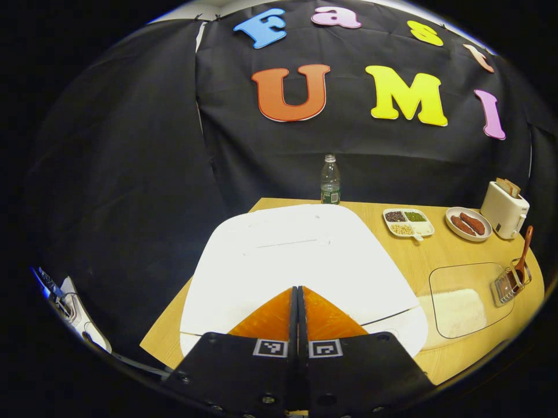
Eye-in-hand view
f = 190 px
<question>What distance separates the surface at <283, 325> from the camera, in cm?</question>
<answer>About 9 cm</answer>
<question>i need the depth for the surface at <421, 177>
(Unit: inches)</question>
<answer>About 24 in</answer>
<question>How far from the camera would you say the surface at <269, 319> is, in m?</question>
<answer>About 0.10 m</answer>
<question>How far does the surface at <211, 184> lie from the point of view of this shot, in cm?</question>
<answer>About 85 cm</answer>
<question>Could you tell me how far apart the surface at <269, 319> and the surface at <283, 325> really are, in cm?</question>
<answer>About 1 cm</answer>
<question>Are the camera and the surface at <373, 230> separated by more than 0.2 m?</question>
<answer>Yep</answer>
